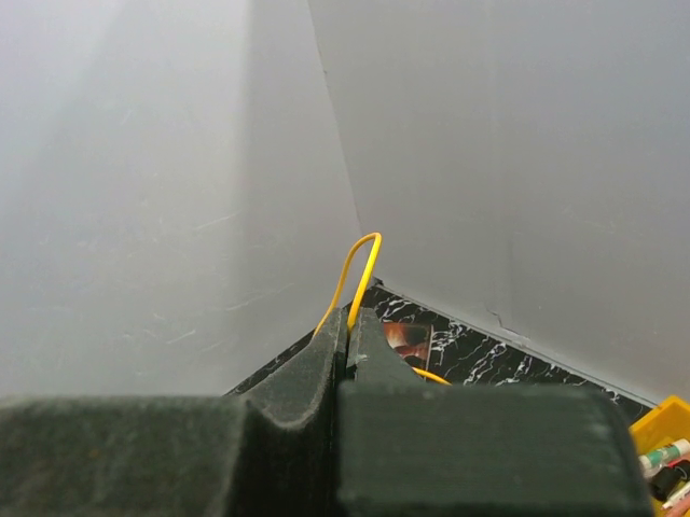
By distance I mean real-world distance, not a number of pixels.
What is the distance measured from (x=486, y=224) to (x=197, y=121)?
0.541 meters

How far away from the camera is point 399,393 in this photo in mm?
34

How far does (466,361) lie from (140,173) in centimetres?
67.1

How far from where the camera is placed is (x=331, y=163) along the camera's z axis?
40.67 inches

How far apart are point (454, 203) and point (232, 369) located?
58.2cm

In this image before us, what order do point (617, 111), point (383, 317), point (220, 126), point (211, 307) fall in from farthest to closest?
1. point (383, 317)
2. point (211, 307)
3. point (220, 126)
4. point (617, 111)

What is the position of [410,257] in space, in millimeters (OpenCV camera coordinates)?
(150, -1, 1059)

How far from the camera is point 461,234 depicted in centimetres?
90.5

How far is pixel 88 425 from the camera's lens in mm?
33

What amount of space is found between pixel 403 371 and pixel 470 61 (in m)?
0.727

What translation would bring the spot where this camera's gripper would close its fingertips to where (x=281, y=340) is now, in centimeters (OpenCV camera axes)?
(-14.4, 16.9, 92.6)

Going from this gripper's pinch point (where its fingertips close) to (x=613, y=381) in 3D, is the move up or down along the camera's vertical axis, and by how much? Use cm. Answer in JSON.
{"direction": "down", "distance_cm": 19.5}

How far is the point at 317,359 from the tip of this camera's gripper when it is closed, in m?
0.052

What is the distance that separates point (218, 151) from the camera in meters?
0.860

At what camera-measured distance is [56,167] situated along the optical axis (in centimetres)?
71.0

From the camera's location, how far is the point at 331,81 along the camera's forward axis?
0.964m

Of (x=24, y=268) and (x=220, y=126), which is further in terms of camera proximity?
(x=220, y=126)

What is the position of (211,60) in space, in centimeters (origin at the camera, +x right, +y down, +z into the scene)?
(-22.3, -33.4, 80.6)

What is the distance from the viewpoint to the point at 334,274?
3.719 feet

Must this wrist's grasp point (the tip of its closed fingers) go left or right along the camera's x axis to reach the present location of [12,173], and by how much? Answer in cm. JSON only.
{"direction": "left", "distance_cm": 46.4}

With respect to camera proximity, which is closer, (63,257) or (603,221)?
(603,221)

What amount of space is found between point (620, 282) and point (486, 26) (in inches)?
17.19

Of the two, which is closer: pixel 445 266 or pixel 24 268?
pixel 24 268

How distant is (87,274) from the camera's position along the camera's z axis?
2.558 ft

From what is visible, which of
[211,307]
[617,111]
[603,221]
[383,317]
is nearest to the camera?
[617,111]

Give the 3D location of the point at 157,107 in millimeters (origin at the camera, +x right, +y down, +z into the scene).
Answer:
(-300, -244, 773)

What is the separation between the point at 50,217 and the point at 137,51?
0.283 metres
